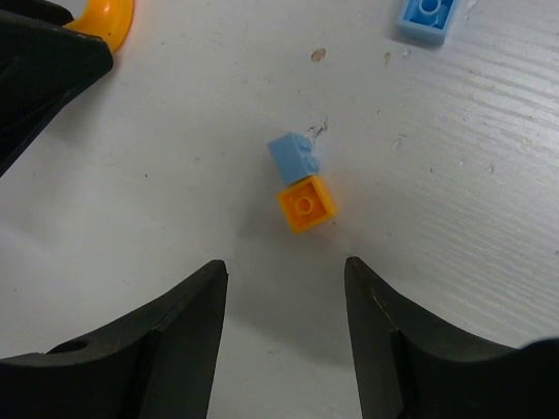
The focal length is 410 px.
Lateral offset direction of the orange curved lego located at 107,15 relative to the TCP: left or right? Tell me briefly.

Hmm, left.

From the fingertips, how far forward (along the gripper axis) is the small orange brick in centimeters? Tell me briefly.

The small orange brick: 1.4 cm.

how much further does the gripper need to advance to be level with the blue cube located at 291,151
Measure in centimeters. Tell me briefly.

2.4 cm more.

